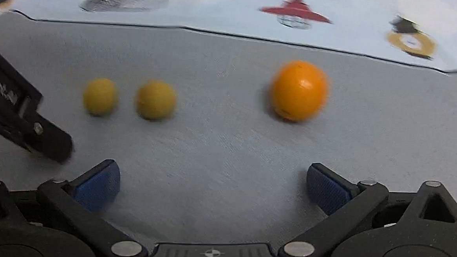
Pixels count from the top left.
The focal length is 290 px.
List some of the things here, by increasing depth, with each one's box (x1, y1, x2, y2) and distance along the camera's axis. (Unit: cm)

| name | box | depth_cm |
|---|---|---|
| orange ball | [271, 61, 329, 122] | 17.6 |
| small yellow ball | [135, 81, 177, 120] | 18.7 |
| small yellow ball | [83, 78, 118, 116] | 19.7 |

